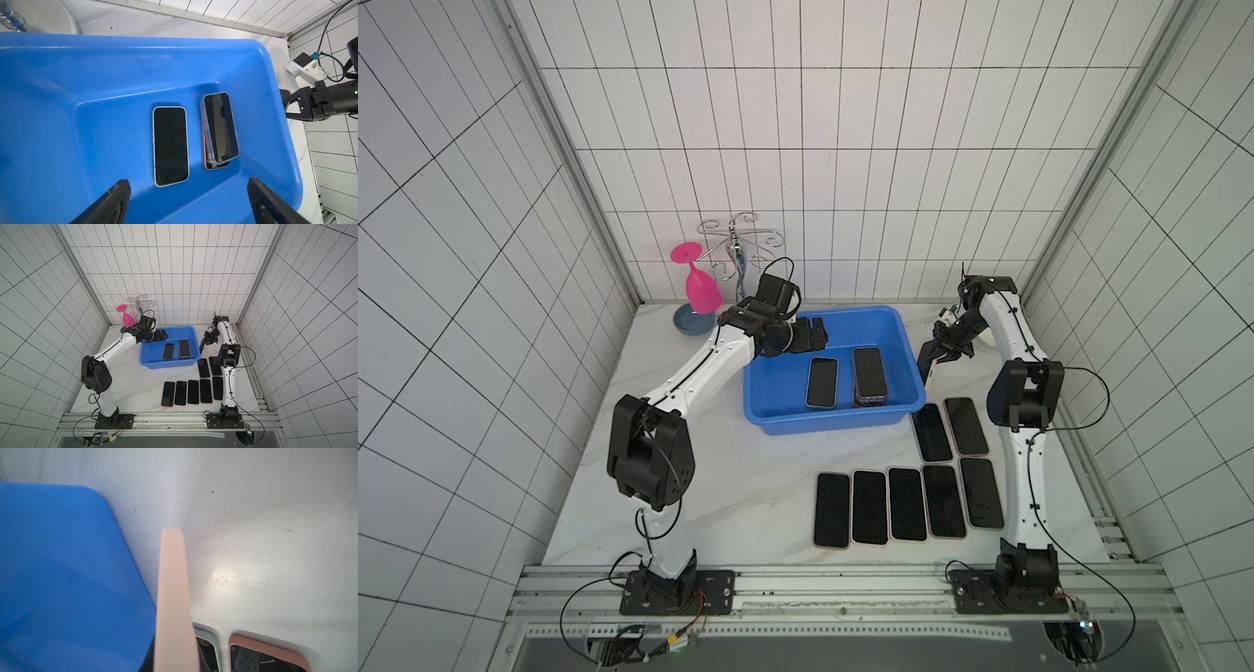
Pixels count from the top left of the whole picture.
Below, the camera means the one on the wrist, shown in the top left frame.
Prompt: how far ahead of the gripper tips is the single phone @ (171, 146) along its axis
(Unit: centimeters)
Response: To be level with the single phone @ (171, 146), the gripper must still advance 14.6 centimeters.

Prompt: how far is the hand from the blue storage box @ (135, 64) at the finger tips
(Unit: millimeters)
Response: Measured at the fingertips, my distance to the blue storage box @ (135, 64) is 154 millimeters.

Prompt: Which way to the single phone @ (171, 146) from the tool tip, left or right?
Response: From the hand's current position, the single phone @ (171, 146) is to the left.

